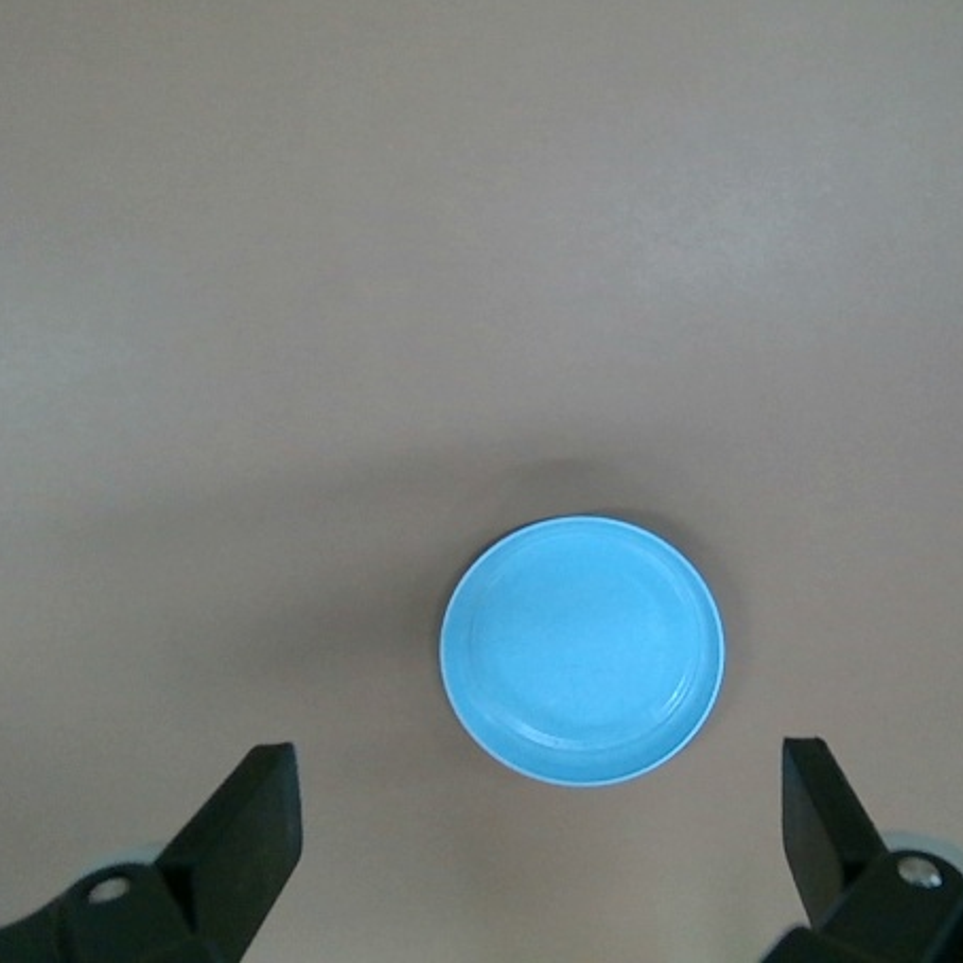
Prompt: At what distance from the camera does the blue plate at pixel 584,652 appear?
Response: 0.590 m, roughly.

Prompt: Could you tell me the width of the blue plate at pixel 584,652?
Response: 0.197 m or so.

